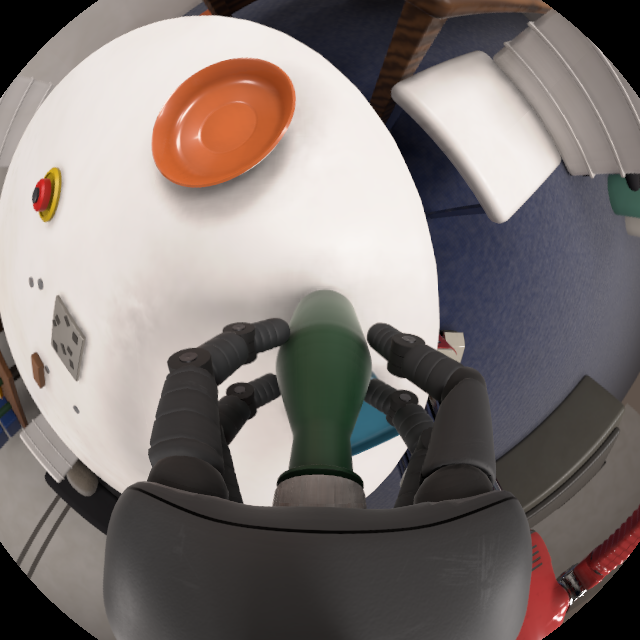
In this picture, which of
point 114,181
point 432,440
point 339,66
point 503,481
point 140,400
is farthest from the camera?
point 503,481

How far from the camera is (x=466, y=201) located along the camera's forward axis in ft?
2.665

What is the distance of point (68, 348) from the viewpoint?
23.2 cm

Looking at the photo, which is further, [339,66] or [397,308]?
[339,66]

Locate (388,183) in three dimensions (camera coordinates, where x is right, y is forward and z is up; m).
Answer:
(0.058, 0.170, 0.116)

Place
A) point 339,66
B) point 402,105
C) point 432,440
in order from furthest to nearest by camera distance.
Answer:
point 339,66
point 402,105
point 432,440

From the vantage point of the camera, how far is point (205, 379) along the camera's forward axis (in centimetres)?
6.8

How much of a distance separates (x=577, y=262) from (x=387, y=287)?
5.890ft

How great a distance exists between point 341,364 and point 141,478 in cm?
65.9

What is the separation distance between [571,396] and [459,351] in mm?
1738

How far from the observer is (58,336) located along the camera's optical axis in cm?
22.8

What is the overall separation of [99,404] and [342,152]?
54.7 centimetres

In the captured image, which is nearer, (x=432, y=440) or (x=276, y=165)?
(x=432, y=440)

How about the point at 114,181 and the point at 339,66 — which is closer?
the point at 114,181

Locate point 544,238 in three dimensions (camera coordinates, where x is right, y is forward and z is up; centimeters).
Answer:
(125.1, 82.2, 45.4)

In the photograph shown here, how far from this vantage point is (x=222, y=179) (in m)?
0.140

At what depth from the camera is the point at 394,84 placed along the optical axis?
0.345m

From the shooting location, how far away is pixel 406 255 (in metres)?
0.191

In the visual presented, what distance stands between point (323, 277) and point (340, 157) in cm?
10.7

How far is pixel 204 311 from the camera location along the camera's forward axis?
0.703 ft

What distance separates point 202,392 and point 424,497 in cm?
6.5

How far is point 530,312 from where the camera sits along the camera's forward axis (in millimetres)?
973

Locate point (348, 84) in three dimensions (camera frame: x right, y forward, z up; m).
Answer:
(0.027, 0.140, 0.221)
